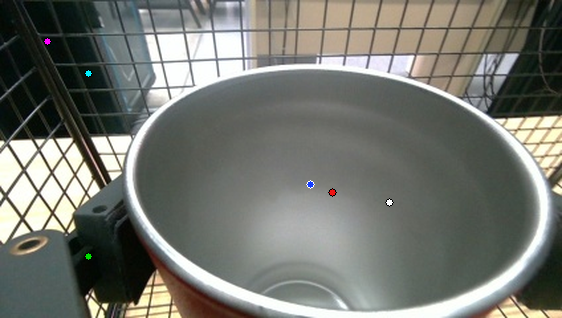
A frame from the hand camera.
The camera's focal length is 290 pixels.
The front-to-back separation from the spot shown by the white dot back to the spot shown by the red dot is 2.3cm.
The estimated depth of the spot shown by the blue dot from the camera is 15.2cm.
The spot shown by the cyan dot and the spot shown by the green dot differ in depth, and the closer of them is the spot shown by the green dot.
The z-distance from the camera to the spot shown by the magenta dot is 87.2cm.
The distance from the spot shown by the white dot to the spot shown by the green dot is 11.1cm.
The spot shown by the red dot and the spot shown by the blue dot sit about 1.2cm from each other.
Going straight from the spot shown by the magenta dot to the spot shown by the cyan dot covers 16.0cm.
